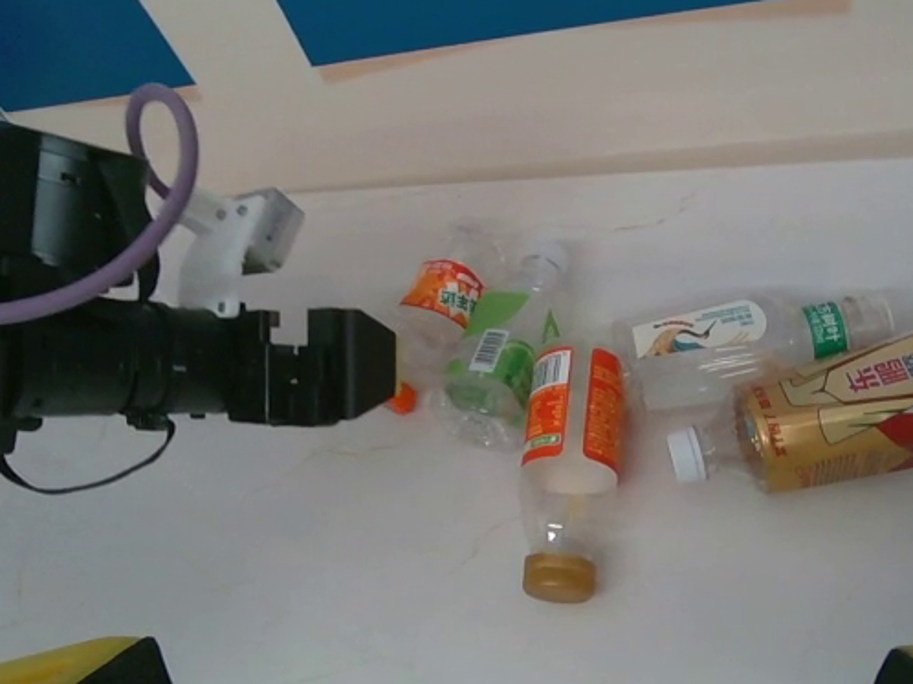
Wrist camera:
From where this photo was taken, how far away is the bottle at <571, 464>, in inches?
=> Around 16.2 in
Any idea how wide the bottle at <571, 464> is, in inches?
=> Around 2.1 in
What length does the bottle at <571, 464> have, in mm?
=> Around 152 mm
